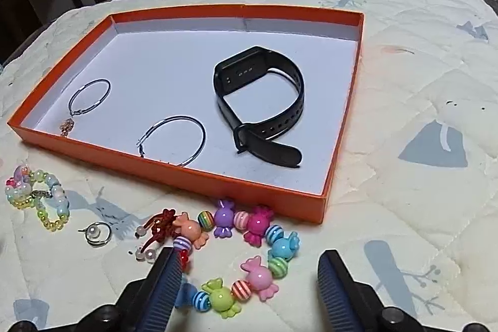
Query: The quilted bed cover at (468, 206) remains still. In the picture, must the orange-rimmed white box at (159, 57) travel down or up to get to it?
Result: Down
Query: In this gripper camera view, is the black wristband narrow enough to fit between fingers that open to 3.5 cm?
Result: No
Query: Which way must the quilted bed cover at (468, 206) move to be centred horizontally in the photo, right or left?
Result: Left
